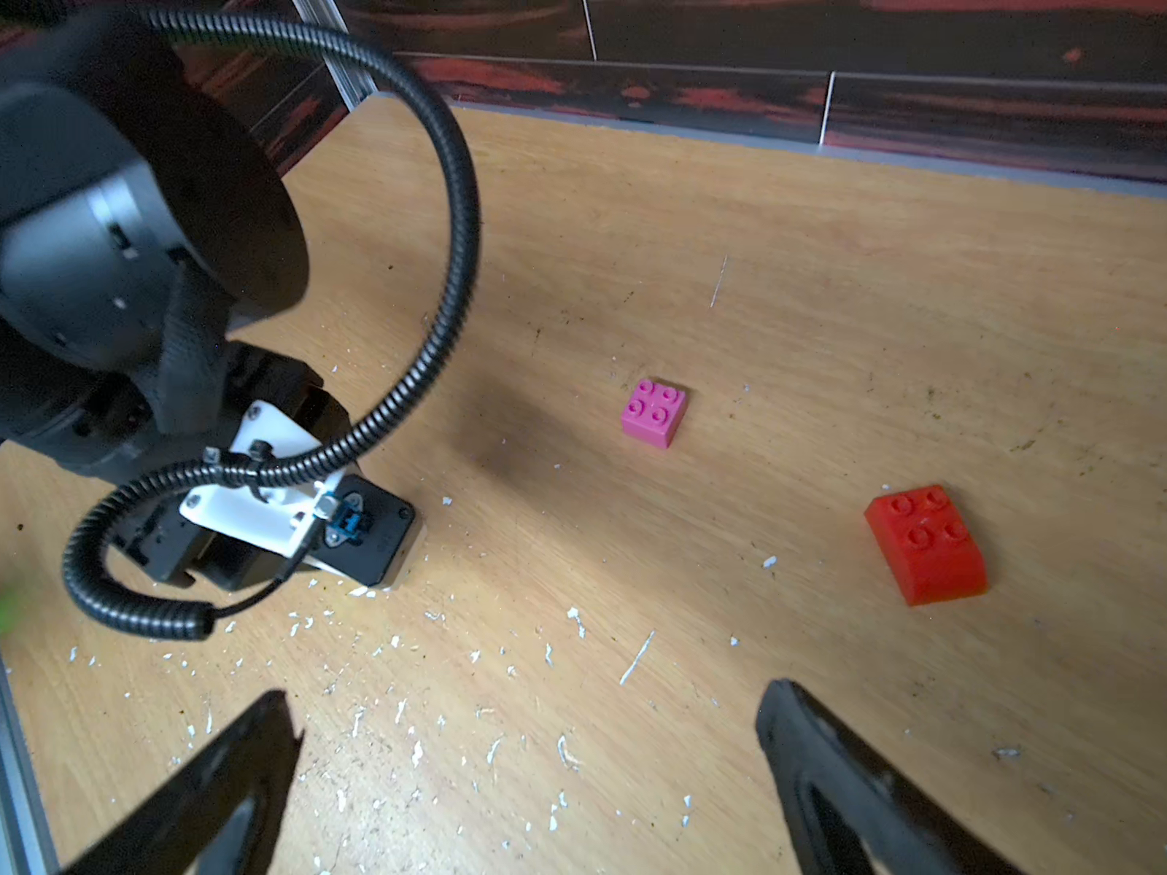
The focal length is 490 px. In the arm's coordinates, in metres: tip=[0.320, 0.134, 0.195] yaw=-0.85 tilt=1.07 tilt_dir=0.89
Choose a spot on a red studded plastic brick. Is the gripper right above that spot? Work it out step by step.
Red studded plastic brick: at (915, 520)
Spot straight below the gripper: (622, 753)
Offset right in the image ≈ 0.154 m
Offset up in the image ≈ 0.090 m
Image right, in the arm's axes = (cos(yaw), sin(yaw)) = (cos(-0.85), sin(-0.85)) = (0.660, -0.751)
Image up, in the arm's axes = (-sin(yaw), cos(yaw)) = (0.751, 0.660)
Move = offset right * image right + offset up * image up = 0.154 * (0.660, -0.751) + 0.090 * (0.751, 0.660) = (0.169, -0.056) m
Goal = tip + move = (0.320, 0.134) + (0.169, -0.056) = (0.489, 0.078) m
Length of the move = sqrt(0.169^2 + (-0.056)^2) = 0.178 m
Lined up (within 0.02 m)? 0.178 >= 0.02, so no
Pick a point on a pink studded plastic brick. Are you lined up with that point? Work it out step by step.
Pink studded plastic brick: at (653, 411)
Spot straight below the gripper: (622, 753)
Offset right in the image ≈ 0.040 m
Offset up in the image ≈ 0.170 m
Image right, in the arm's axes = (cos(yaw), sin(yaw)) = (cos(-0.85), sin(-0.85)) = (0.660, -0.751)
Image up, in the arm's axes = (-sin(yaw), cos(yaw)) = (0.751, 0.660)
Move = offset right * image right + offset up * image up = 0.040 * (0.660, -0.751) + 0.170 * (0.751, 0.660) = (0.154, 0.082) m
Goal = tip + move = (0.320, 0.134) + (0.154, 0.082) = (0.474, 0.216) m
Length of the move = sqrt(0.154^2 + 0.082^2) = 0.174 m
Lined up (within 0.02 m)? 0.174 >= 0.02, so no
